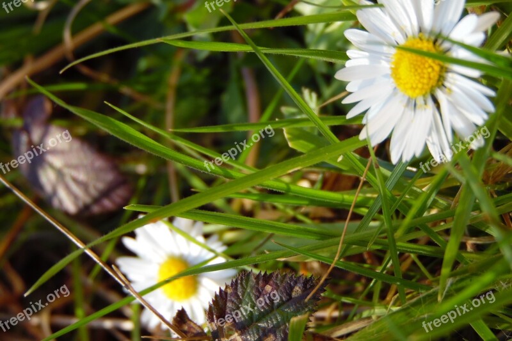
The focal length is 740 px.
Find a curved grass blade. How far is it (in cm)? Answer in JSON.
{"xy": [224, 29], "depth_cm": 10.6}
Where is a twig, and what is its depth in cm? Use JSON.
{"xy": [343, 233], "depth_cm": 10.1}
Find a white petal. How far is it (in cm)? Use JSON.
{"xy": [401, 133], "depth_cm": 10.0}
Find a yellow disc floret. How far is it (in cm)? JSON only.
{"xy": [416, 68], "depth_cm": 9.8}
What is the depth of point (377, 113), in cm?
10.2
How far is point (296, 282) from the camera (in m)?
0.11
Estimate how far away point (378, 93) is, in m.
0.10
